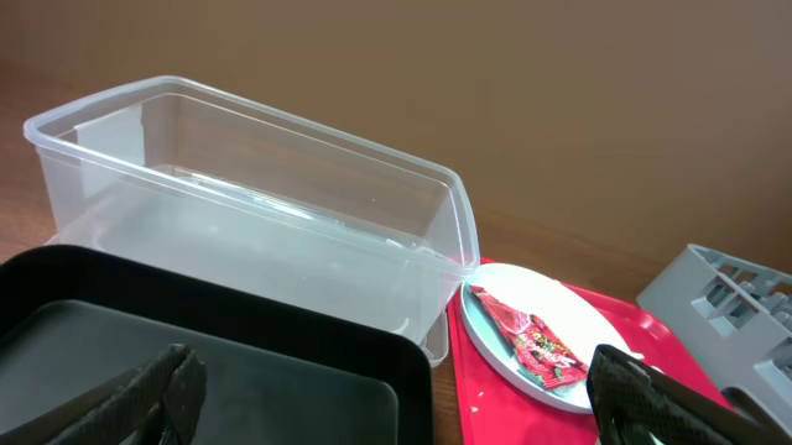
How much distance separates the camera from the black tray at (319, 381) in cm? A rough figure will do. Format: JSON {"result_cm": 28}
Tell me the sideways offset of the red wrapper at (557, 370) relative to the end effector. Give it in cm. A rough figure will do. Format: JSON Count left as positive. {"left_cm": -13}
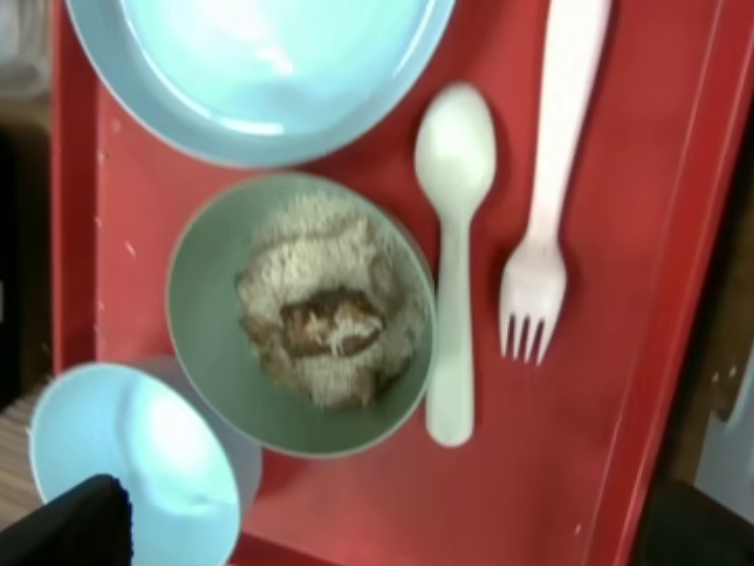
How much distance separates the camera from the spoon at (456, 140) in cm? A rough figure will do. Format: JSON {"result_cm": 28}
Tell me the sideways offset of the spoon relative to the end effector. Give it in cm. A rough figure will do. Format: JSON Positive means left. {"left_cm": -3}
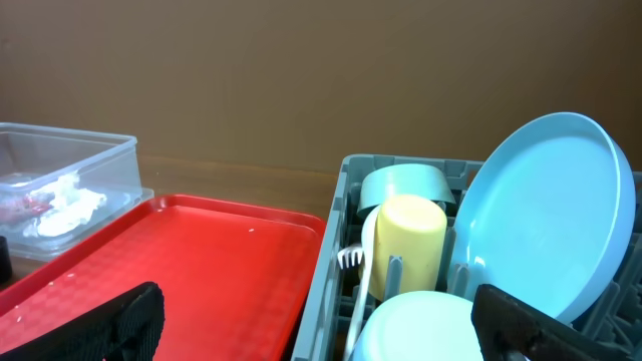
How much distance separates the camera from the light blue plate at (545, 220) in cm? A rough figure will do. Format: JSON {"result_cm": 26}
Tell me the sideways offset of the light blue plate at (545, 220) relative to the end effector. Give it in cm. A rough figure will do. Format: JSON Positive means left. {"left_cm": -18}
